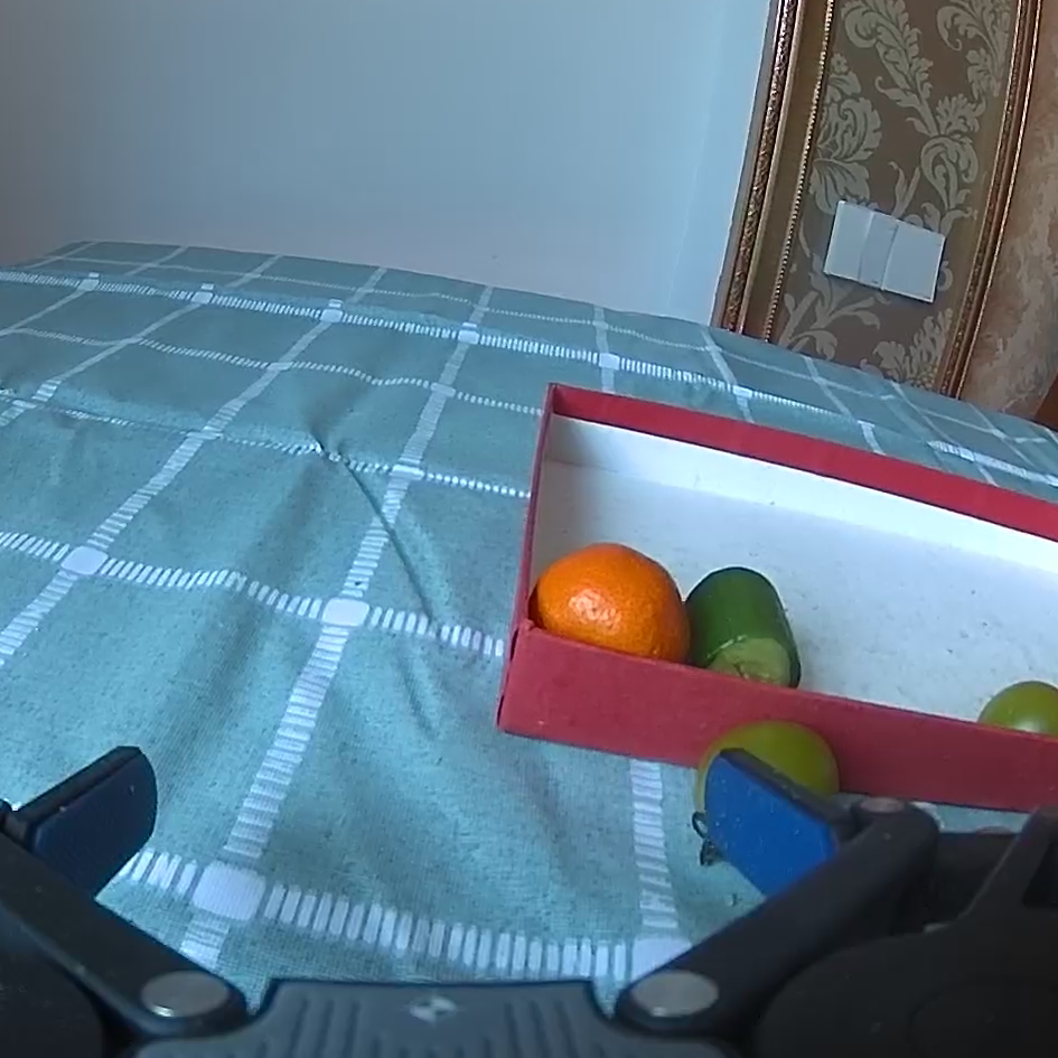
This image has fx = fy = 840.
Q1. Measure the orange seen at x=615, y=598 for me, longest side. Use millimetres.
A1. About 38 millimetres.

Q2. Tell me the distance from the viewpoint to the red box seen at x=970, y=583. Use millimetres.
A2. About 318 millimetres.

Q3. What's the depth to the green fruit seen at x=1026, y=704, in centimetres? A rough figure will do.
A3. About 20 centimetres.

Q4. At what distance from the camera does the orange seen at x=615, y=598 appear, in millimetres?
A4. About 199 millimetres.

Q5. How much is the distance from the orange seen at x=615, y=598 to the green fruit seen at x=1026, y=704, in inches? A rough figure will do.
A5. About 5 inches.

